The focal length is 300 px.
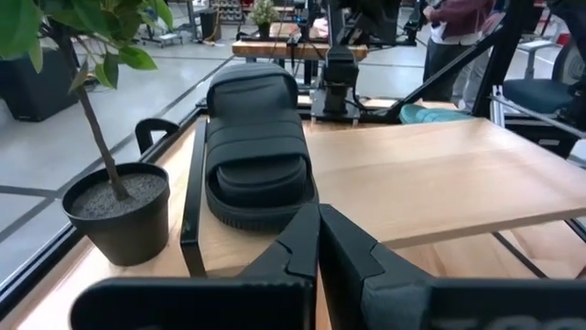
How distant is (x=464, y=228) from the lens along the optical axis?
0.236m

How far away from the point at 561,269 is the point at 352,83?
1.780 feet

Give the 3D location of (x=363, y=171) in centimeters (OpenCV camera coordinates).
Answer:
(7.0, 0.5, 30.4)

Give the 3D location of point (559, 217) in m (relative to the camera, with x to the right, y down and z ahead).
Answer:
(0.235, 0.045, 0.259)

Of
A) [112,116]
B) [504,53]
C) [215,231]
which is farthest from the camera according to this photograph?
[112,116]

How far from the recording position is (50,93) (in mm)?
2956

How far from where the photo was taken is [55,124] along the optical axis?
286.2 cm

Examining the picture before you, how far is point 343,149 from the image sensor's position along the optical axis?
345 mm

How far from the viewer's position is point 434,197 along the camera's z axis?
26.9 cm

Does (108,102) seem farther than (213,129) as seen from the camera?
Yes

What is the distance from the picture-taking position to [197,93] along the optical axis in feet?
12.031

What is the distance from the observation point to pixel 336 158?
328 millimetres

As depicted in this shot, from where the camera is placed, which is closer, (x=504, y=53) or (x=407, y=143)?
(x=407, y=143)

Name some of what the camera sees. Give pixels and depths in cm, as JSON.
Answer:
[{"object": "black slide", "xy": [256, 157], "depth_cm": 24.0}]

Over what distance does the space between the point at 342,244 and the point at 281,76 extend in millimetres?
257

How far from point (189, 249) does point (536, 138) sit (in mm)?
905

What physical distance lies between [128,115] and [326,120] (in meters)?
2.961

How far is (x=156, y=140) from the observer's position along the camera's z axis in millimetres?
698
